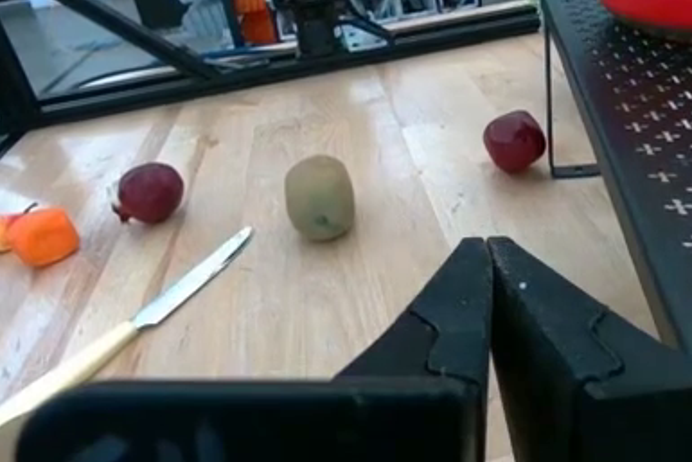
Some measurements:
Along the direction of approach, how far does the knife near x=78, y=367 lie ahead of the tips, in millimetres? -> 156 millimetres
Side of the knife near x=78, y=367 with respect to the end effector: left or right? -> left
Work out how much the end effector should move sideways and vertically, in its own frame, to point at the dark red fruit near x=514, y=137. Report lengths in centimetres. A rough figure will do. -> right 5 centimetres / down 8 centimetres
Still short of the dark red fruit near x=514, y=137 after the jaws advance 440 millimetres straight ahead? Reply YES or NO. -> NO
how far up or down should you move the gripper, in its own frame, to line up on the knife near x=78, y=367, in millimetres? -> down 158 millimetres
